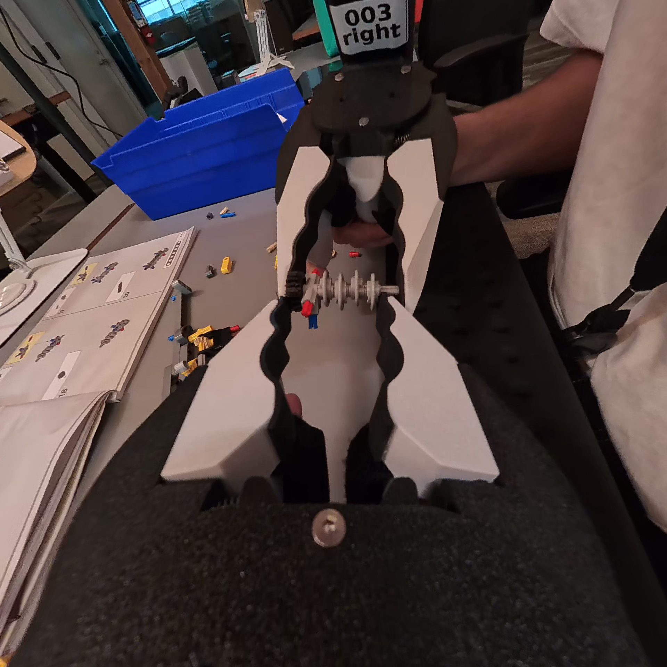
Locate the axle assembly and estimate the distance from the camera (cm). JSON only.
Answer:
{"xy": [343, 292], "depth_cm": 14.2}

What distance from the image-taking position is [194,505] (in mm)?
56

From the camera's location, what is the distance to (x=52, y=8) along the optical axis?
11.478 ft

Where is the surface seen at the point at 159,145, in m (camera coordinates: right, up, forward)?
(-0.239, 0.258, 0.384)

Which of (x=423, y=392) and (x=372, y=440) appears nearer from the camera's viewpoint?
(x=423, y=392)

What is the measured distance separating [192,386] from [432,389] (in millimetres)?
72

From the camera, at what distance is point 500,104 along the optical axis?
0.253 metres

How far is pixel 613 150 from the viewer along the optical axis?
16.6cm

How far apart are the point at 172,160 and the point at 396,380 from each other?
1.571 ft

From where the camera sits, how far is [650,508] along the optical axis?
147mm

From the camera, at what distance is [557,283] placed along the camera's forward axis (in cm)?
20.6

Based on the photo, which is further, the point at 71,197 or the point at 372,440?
the point at 71,197

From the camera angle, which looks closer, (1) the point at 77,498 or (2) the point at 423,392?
(2) the point at 423,392

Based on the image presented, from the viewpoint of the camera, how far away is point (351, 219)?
0.217 meters

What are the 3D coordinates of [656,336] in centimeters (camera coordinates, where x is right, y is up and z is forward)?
(16.7, -0.2, 14.5)

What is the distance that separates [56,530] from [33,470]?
0.047 m

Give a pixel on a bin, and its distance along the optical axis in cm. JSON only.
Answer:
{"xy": [202, 151], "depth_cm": 39.1}

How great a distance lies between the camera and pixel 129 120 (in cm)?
435.0

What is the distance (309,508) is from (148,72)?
498.9 cm
